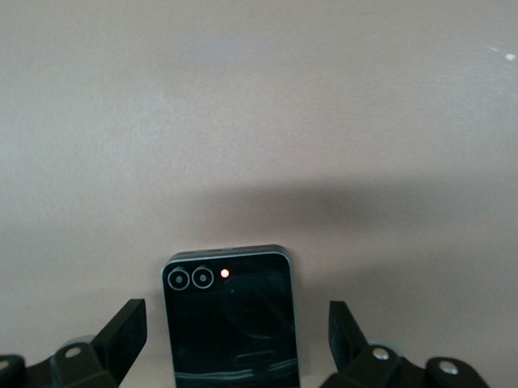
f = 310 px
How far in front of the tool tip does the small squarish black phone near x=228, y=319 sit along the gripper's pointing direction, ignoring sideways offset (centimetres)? Still 1.2 cm.
